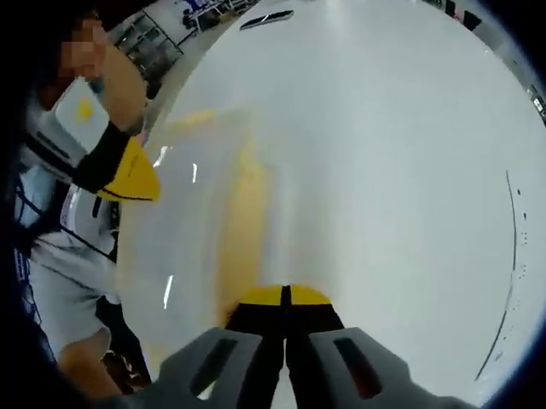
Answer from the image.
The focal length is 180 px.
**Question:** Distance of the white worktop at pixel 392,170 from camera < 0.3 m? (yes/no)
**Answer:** Yes.

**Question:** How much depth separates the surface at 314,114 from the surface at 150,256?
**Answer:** My estimate is 0.035 m.

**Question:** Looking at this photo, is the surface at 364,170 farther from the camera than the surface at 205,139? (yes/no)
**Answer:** No.

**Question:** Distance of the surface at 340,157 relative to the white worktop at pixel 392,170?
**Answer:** Roughly 0.050 m.

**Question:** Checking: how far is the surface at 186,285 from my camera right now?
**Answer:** I'd estimate 0.177 m.

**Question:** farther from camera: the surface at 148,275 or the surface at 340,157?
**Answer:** My answer is the surface at 148,275.

